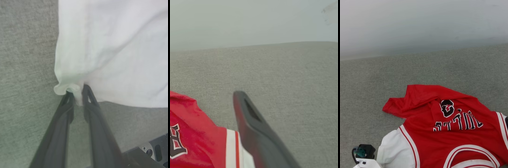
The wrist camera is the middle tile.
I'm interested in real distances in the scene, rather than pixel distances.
line length the spot at (325,55) to the spot at (289,53): 73 millimetres.
the spot at (247,75) camera range: 376 millimetres.
the spot at (289,53)-the spot at (262,96) closer to camera: The spot at (262,96).
point-to-point distance the spot at (247,75)–the spot at (184,24): 377 millimetres.
the spot at (325,55) z-depth: 467 millimetres.
viewer distance to the spot at (184,24): 616 millimetres.
depth of the spot at (245,34): 682 millimetres.
